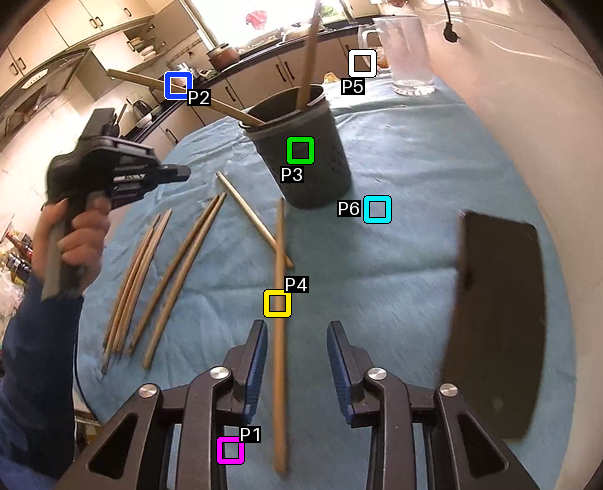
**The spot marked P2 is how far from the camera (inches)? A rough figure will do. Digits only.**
50

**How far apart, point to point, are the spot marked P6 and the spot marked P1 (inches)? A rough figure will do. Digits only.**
9

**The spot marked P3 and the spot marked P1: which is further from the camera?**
spot marked P3

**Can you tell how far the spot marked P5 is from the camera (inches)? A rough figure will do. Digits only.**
41

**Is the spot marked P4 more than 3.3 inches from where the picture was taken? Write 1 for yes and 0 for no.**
1

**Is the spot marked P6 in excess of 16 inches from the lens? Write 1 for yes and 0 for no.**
0

